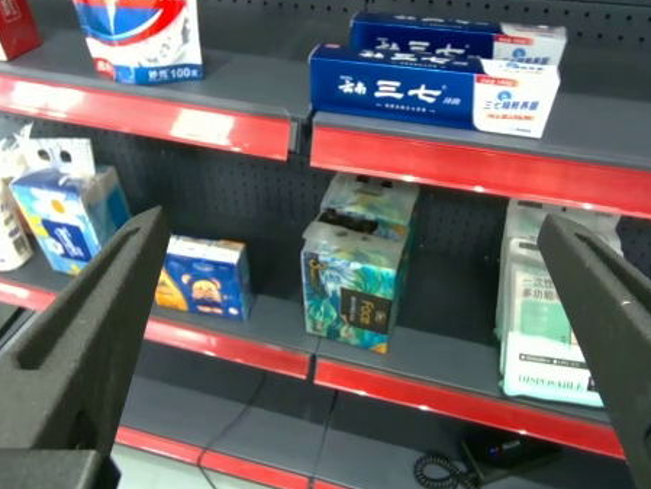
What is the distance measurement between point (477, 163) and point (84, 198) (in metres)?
0.58

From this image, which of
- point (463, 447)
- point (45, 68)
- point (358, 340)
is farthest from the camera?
point (463, 447)

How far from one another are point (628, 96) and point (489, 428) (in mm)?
738

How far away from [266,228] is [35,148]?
0.42m

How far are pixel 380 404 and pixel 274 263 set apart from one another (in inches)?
17.42

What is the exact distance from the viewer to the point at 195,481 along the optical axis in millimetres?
1049

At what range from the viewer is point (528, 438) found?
0.98m

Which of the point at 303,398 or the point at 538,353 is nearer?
the point at 538,353

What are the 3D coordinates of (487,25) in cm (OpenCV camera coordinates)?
(17.7, -23.8, 51.9)

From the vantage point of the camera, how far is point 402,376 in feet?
2.35

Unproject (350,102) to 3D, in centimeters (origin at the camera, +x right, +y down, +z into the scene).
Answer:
(2.5, -14.2, 47.7)

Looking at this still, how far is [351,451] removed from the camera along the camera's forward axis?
3.250 ft

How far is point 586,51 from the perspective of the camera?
621 millimetres

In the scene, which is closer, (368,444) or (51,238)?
(51,238)

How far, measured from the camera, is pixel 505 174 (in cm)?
44.1

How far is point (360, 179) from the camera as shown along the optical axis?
769 mm

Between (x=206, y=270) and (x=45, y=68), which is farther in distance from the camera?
(x=206, y=270)

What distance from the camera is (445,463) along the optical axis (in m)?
0.98

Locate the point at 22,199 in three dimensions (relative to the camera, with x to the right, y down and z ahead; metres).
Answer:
(-0.480, -0.071, 0.746)

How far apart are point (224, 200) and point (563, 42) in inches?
26.02

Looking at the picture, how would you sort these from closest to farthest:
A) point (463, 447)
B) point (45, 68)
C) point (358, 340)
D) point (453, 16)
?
point (45, 68) < point (453, 16) < point (358, 340) < point (463, 447)

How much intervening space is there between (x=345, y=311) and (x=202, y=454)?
20.71 inches

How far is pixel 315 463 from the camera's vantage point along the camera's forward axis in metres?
0.97
